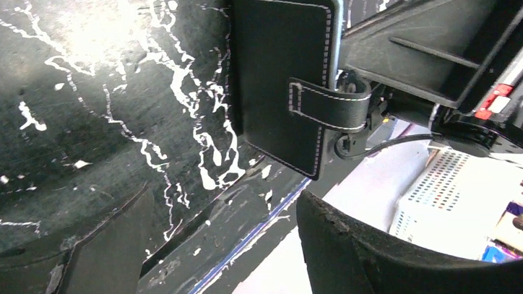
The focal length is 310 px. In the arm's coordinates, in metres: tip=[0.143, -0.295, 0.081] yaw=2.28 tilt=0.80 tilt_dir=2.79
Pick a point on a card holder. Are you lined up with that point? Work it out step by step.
Card holder: pixel (295, 106)
Where the gripper would land if it went straight down: (150, 145)
Error right in the picture ≈ 0.058 m
Error up in the picture ≈ 0.028 m
Picture right, in the arm's axes = (cos(yaw), sin(yaw)) = (cos(2.28), sin(2.28)) = (-0.651, 0.759)
Picture up, in the arm's axes = (-sin(yaw), cos(yaw)) = (-0.759, -0.651)
Move = error right · picture right + error up · picture up = 0.058 · (-0.651, 0.759) + 0.028 · (-0.759, -0.651) = (-0.059, 0.026) m
New position = tip + move = (0.143, -0.295) + (-0.059, 0.026) = (0.084, -0.269) m
Length of the move = √((-0.059)² + 0.026²) = 0.064 m
Lined up (within 0.02 m)? 0.064 ≥ 0.02, so no
